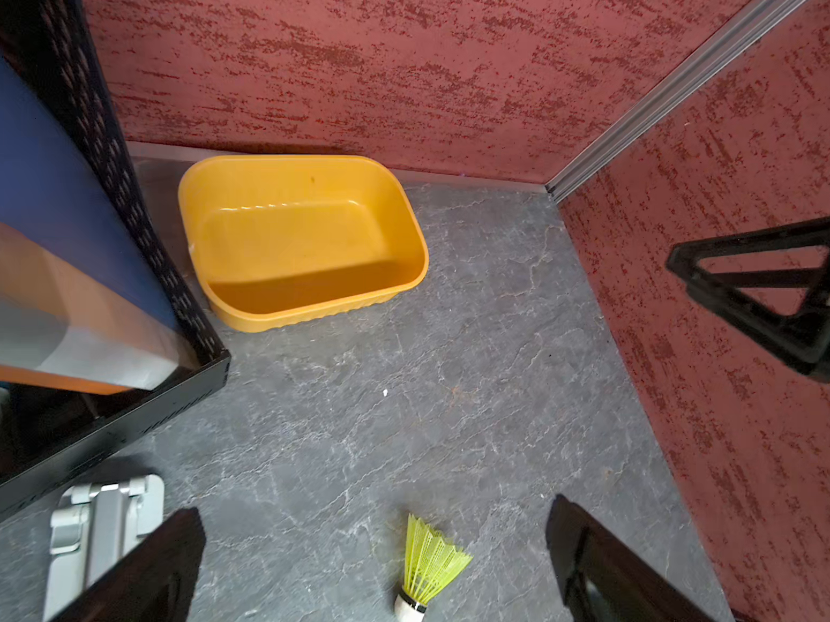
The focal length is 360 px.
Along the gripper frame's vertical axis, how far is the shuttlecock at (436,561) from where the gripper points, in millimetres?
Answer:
232 millimetres down
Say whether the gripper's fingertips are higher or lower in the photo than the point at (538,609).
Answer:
higher
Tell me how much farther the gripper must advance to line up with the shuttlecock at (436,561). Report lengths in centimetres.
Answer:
13.0 centimetres
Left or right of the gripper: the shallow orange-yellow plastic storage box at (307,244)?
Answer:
left
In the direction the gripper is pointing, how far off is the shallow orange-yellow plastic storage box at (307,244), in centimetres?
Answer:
36.0 centimetres
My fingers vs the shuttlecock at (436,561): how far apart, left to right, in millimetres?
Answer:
53 millimetres to the right
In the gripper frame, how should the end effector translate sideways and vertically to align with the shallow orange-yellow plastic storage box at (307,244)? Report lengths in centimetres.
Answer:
8.1 centimetres to the left; 3.3 centimetres down
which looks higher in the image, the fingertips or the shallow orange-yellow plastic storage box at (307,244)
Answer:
the shallow orange-yellow plastic storage box at (307,244)
